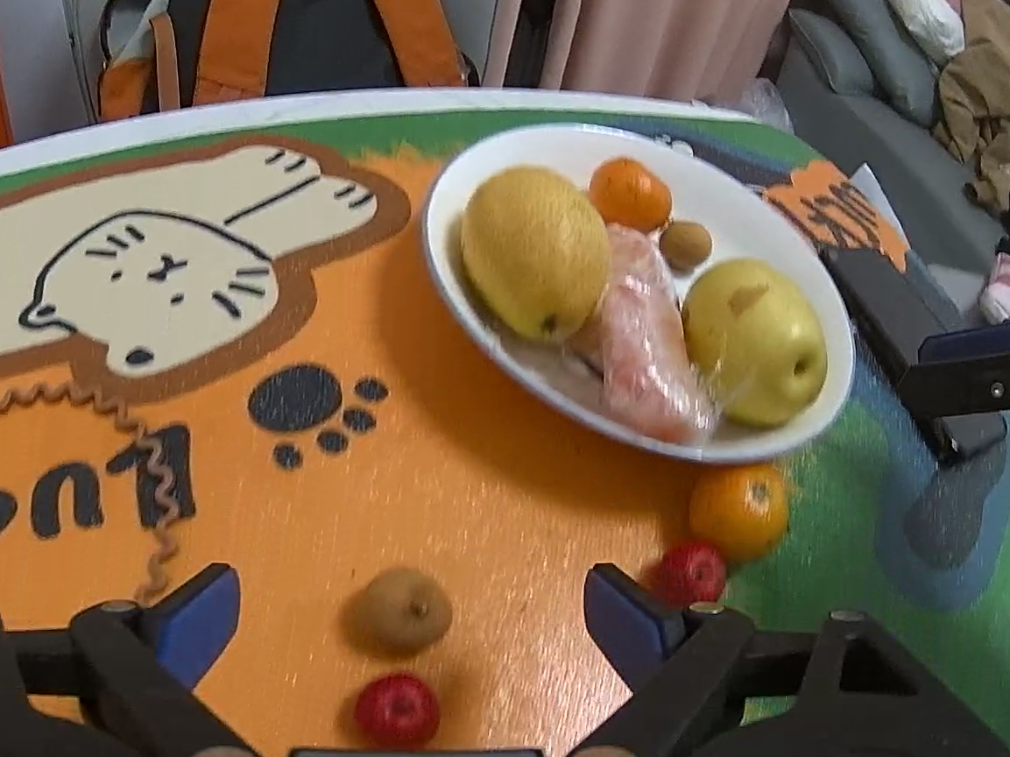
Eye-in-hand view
A person stands in front of the camera, facing it. Which of their hands, left or right, is farther from the white plate seen at (745, 228)?
(A) right
(B) left
-> A
Suppose someone at the camera is told the plastic-wrapped pink fruit seen at (652, 390) is rightward of the brown fruit seen at (404, 611). Were they told the truth?
(A) no
(B) yes
-> B
Would turning the camera left reduce the error in centring the white plate seen at (745, 228)?
(A) yes
(B) no
-> B
To make the brown fruit seen at (404, 611)'s bounding box enclose the plastic-wrapped pink fruit seen at (652, 390) as well, do you extend it on the right or left side?
(A) left
(B) right
-> B
